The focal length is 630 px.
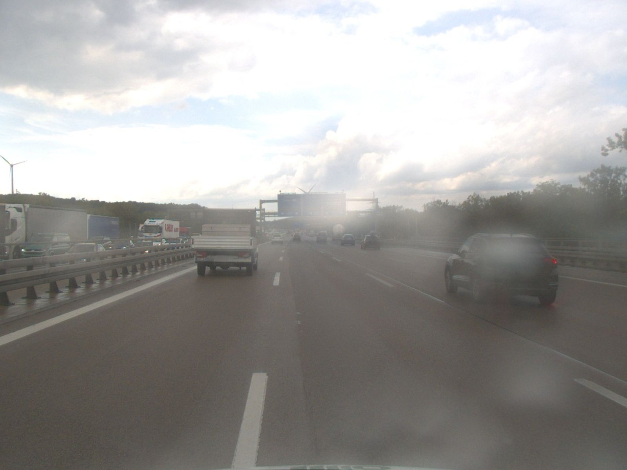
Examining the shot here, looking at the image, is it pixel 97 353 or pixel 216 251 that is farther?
pixel 216 251

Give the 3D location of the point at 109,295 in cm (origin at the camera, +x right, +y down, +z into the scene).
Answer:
(-485, 138, 1505)

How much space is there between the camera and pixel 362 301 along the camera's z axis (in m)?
14.3

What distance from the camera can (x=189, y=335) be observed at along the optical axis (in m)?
9.41

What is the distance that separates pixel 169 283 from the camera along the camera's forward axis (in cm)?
1834

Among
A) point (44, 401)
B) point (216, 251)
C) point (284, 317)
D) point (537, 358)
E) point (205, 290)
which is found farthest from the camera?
point (216, 251)

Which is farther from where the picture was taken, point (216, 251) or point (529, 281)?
point (216, 251)

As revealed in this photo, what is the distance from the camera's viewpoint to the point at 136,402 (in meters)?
5.67

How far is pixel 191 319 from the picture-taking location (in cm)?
1107

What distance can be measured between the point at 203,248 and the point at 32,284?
295 inches

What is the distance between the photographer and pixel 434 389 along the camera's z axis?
6.24 meters

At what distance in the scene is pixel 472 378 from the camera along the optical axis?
680 centimetres

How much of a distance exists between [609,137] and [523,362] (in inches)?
1741

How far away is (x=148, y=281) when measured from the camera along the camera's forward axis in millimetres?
19484

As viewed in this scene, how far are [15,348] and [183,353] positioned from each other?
2.33m

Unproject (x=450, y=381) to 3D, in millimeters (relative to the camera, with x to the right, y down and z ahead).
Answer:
(1435, 1458, 6634)

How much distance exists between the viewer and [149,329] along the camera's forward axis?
32.1ft

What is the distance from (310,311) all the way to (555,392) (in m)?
6.67

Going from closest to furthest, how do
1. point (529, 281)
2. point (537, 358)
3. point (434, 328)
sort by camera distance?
point (537, 358)
point (434, 328)
point (529, 281)

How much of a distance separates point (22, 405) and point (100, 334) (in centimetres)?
391

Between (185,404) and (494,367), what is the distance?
3.65 m

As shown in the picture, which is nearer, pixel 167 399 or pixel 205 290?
pixel 167 399

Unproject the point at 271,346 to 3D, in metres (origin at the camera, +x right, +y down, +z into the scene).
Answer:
(-0.57, 1.44, 8.59)
